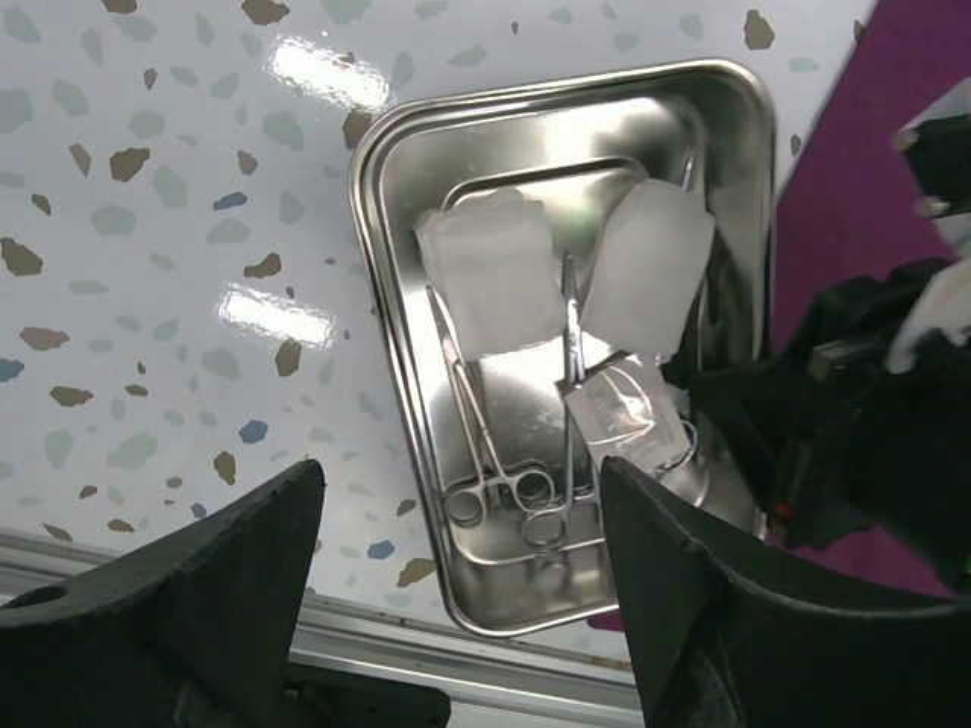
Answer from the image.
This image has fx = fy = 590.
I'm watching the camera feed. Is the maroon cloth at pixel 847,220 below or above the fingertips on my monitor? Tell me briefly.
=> The maroon cloth at pixel 847,220 appears above the fingertips in the picture.
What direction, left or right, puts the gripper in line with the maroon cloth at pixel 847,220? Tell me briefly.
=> Pretty sure it's right.
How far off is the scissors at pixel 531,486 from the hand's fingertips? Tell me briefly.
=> 17.9 centimeters.
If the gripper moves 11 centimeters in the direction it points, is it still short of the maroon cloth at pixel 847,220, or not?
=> Yes
